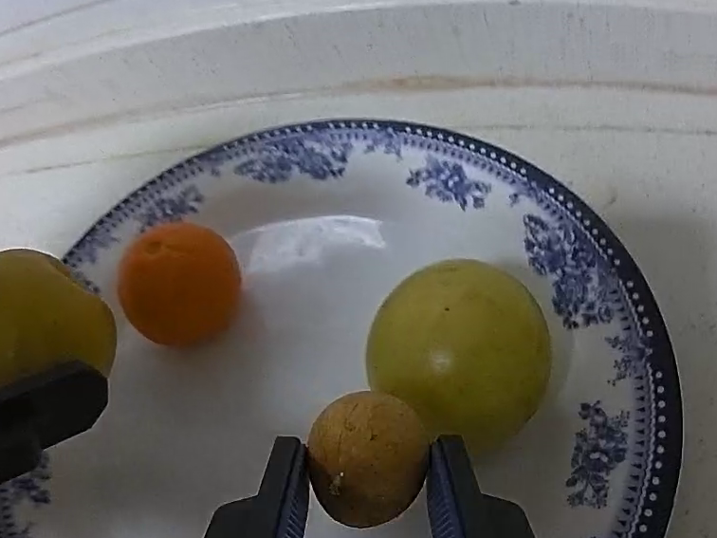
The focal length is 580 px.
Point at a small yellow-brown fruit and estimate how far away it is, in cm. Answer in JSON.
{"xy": [366, 446], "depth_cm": 10.7}
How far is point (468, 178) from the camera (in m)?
0.197
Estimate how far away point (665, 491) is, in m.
0.127
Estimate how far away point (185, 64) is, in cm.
24.2
